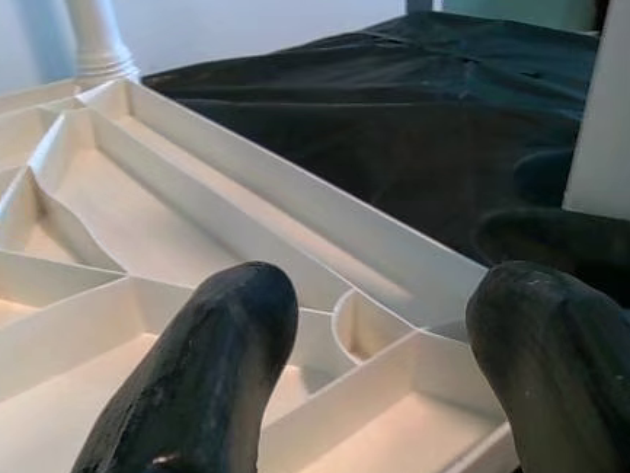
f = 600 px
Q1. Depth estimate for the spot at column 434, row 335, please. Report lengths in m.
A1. 0.214 m

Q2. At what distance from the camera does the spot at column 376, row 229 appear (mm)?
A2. 298 mm

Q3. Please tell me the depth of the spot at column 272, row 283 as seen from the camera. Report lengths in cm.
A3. 9.4 cm

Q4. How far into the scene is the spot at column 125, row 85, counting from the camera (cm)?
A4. 51.0 cm

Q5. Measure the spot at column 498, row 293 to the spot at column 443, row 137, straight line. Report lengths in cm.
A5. 40.7 cm

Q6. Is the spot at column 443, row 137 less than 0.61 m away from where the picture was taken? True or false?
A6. true

